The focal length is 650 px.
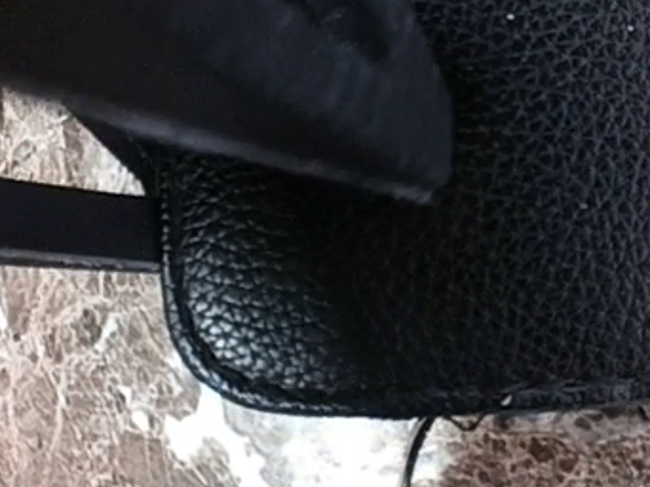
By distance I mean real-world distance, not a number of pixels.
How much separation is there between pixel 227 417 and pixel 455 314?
0.068 m

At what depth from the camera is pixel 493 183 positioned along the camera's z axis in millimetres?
86

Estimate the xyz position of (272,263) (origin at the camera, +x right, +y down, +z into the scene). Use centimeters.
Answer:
(-0.7, 0.3, 8.8)

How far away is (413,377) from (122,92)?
0.199ft

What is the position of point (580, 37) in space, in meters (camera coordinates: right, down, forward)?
(0.036, -0.029, 0.085)

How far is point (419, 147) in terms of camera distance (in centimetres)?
6.9

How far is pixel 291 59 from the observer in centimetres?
4.9

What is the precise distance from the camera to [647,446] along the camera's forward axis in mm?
100

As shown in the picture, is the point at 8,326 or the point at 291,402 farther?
the point at 8,326

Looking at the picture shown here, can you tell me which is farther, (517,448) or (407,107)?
(517,448)

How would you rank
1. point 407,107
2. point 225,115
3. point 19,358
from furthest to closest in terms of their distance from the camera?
point 19,358
point 407,107
point 225,115

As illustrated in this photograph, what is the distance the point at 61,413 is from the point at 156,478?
0.033 m

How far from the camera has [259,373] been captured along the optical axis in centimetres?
8.8

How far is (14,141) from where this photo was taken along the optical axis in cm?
16.3

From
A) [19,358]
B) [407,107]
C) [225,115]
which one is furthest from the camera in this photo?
[19,358]

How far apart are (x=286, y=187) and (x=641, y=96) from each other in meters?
0.052

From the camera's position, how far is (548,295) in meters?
0.085

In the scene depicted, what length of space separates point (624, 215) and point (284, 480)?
86 millimetres

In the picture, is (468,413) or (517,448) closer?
(468,413)

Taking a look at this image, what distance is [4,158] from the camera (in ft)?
0.541

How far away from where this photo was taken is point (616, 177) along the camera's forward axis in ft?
0.277

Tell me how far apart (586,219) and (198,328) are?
5.6cm

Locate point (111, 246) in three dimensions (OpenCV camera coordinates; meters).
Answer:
(-0.029, 0.001, 0.086)
